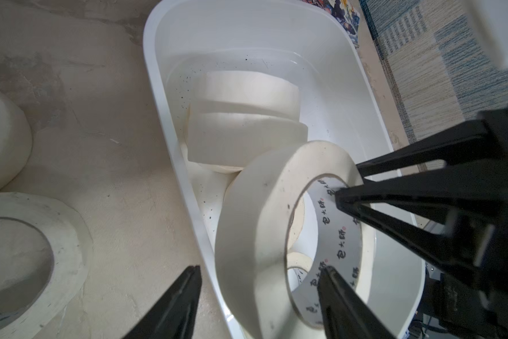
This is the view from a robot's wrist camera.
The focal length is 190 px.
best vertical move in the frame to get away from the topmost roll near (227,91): down
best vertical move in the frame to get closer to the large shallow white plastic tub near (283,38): up
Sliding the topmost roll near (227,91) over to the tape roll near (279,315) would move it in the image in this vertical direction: down.
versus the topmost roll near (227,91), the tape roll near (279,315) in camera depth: closer
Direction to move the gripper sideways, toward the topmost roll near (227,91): left.
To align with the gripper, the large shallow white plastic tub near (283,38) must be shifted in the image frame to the left.
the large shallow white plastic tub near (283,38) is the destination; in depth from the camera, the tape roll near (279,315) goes farther
